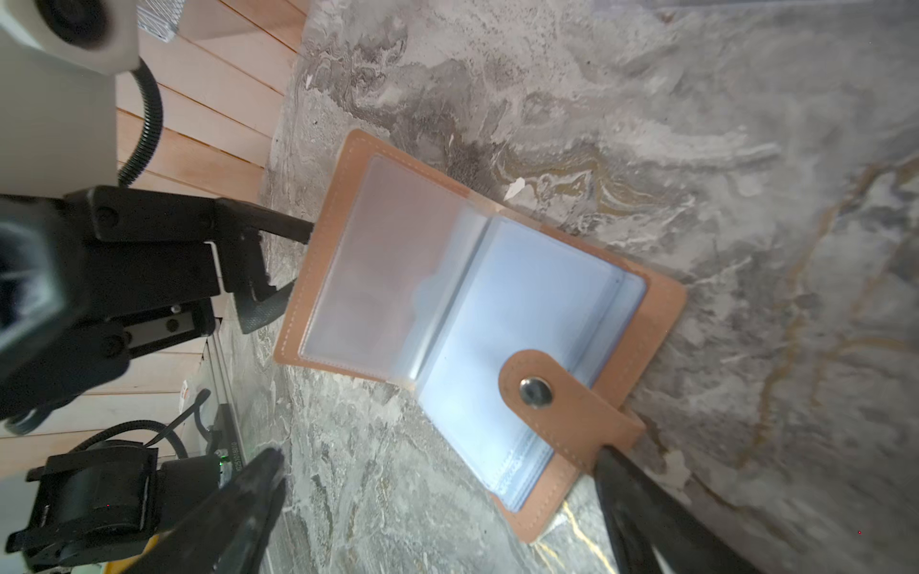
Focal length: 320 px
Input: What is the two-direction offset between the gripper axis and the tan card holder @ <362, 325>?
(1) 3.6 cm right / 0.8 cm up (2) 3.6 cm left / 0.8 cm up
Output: 2
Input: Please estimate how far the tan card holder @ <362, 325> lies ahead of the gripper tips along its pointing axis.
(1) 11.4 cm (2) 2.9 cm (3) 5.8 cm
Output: 3
